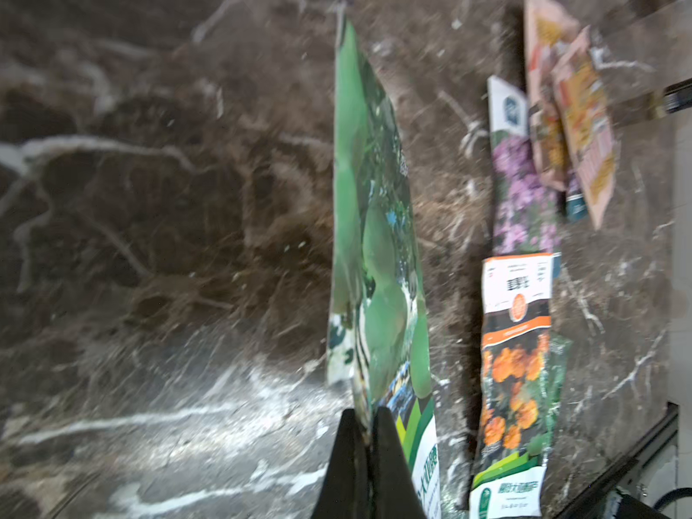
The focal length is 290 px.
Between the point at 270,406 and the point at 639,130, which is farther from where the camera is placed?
the point at 639,130

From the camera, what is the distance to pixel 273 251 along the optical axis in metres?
0.168

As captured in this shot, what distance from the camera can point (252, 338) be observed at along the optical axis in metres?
0.164

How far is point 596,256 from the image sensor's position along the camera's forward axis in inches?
13.59

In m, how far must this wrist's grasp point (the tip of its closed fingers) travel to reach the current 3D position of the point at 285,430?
0.099

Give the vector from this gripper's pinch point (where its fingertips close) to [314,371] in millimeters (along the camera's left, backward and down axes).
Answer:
(25, -86, 15)

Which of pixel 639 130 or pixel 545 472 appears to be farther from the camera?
pixel 639 130

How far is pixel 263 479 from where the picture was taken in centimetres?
17.0

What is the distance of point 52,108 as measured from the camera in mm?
127

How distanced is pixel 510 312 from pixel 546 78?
0.682ft

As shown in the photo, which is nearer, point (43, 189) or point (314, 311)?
point (43, 189)

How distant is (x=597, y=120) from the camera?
0.992ft

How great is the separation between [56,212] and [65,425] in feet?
0.277

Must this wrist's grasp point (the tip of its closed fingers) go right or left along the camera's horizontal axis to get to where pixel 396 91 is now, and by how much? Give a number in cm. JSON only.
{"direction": "right", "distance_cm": 3.0}

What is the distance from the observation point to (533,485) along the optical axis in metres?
0.286

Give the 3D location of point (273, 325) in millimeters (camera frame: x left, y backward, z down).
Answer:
(41, -169, 35)

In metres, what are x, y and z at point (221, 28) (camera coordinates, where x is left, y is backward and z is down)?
(0.063, -0.153, -0.111)

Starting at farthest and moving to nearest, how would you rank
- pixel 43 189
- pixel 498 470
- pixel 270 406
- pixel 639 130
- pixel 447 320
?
pixel 639 130
pixel 498 470
pixel 447 320
pixel 270 406
pixel 43 189

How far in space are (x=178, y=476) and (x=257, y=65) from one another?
203 millimetres

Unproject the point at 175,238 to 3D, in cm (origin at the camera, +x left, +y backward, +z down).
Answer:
(8.2, -14.7, -0.9)

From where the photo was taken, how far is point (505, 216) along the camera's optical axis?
0.241 meters

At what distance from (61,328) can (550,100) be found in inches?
15.15

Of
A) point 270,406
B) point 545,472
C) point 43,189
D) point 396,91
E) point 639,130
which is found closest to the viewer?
point 43,189

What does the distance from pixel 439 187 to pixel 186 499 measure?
9.33 inches

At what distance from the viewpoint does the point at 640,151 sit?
398 mm

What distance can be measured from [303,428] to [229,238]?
4.50 inches

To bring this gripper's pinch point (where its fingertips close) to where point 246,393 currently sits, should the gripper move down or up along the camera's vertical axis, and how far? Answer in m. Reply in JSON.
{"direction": "down", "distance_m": 0.019}
